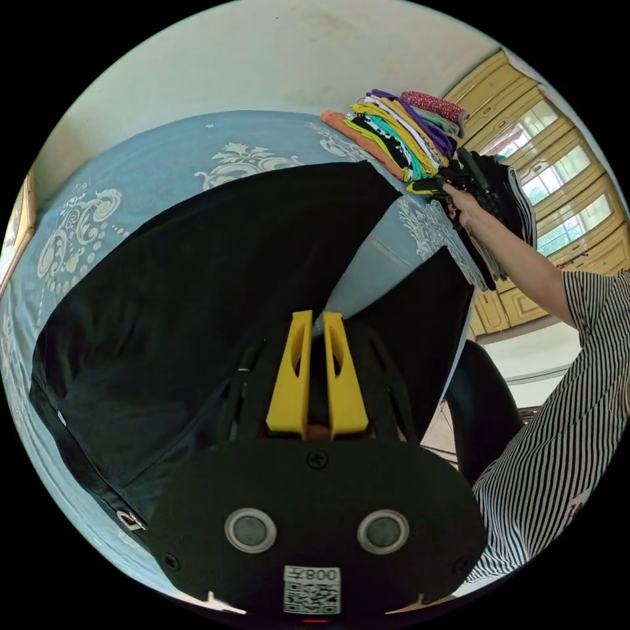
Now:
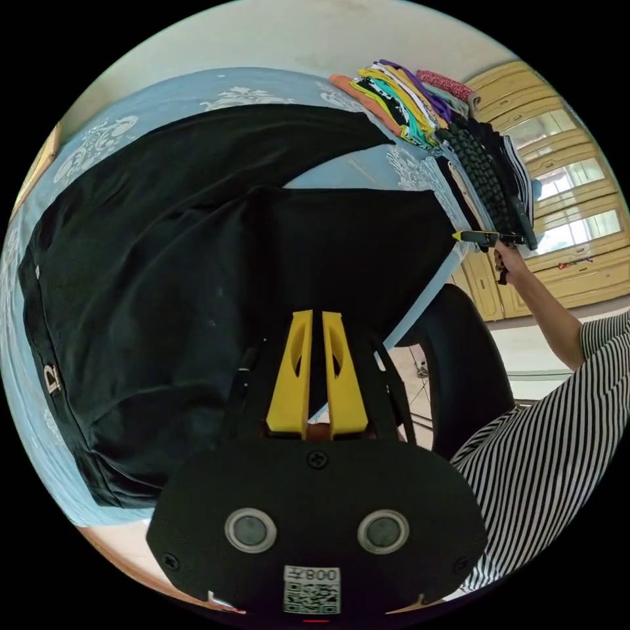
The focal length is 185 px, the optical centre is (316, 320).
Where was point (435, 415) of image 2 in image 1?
[461, 457]
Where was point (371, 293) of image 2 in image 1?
[414, 399]
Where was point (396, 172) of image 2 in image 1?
[411, 236]
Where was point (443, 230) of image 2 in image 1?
[459, 288]
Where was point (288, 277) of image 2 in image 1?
hidden
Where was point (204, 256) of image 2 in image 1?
hidden
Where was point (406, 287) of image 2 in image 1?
[438, 376]
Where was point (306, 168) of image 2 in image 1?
[341, 273]
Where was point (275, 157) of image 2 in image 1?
[309, 267]
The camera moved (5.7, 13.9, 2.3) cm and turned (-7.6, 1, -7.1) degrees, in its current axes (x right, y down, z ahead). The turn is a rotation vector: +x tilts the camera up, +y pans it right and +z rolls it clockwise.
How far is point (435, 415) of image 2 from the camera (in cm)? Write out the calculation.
In image 1: (461, 457)
Lens distortion: too large to triangulate
Estimated depth ≈ 33.5 cm
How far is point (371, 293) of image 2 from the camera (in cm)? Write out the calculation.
In image 1: (414, 399)
Lens distortion: too large to triangulate
Estimated depth ≈ 23.5 cm
